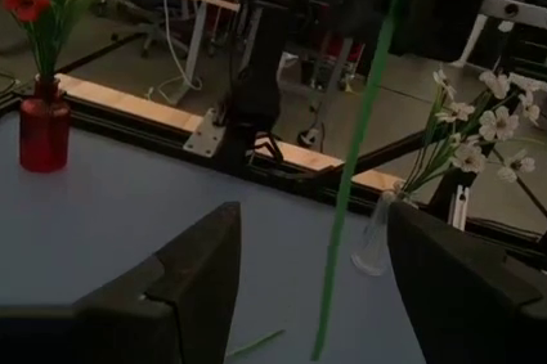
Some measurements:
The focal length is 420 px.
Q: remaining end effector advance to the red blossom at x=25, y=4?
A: 28.9 centimetres or so.
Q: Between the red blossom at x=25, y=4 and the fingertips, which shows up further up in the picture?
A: In the picture, the red blossom at x=25, y=4 appears further up.
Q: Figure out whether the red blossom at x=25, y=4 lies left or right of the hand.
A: Looks like left.
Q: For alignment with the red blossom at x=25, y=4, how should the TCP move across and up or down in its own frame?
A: Go 23.6 centimetres to the left and 5.3 centimetres up.
